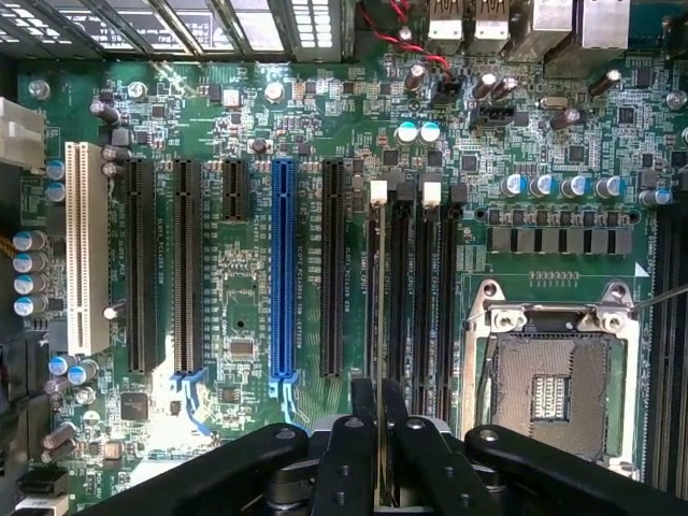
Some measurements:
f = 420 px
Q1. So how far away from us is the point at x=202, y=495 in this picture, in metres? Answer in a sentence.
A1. The distance from the camera to the point at x=202, y=495 is 0.078 meters.

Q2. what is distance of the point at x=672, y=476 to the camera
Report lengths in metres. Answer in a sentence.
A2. The z-distance from the camera to the point at x=672, y=476 is 0.185 meters.

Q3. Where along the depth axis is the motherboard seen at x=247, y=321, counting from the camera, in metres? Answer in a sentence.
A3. The range from the camera to the motherboard seen at x=247, y=321 is 0.184 meters.

